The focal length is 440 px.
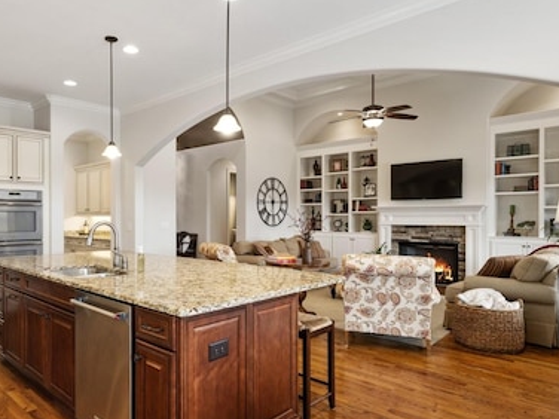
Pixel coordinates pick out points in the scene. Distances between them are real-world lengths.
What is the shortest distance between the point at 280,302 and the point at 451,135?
6.38 metres

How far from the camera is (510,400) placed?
3279 mm

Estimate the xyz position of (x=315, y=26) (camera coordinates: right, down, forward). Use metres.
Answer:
(0.27, -1.53, 3.84)

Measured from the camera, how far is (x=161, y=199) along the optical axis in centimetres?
659

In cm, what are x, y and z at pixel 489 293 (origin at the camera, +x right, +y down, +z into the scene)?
(194, 81, 452)

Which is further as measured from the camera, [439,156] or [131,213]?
[439,156]

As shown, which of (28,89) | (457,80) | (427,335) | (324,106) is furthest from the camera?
(324,106)

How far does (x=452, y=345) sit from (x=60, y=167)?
5.13 metres

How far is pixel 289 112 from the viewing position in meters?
9.83

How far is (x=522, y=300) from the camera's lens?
4.63m

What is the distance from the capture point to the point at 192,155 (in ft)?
33.4

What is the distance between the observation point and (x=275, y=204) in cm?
944

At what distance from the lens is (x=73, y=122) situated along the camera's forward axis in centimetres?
575

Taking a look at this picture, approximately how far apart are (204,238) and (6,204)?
5298 mm

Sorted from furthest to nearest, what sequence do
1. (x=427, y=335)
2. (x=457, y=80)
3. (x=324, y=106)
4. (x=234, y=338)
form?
(x=324, y=106)
(x=457, y=80)
(x=427, y=335)
(x=234, y=338)

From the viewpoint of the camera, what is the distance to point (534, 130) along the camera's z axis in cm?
753

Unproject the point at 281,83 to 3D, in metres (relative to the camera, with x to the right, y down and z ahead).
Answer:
(-0.01, -1.22, 4.38)

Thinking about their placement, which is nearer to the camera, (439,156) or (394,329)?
(394,329)

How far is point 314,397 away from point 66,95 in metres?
4.83

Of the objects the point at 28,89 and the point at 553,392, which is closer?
the point at 553,392

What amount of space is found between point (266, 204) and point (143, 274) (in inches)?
253

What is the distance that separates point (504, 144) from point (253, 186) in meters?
4.27

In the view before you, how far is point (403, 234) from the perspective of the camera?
840 centimetres
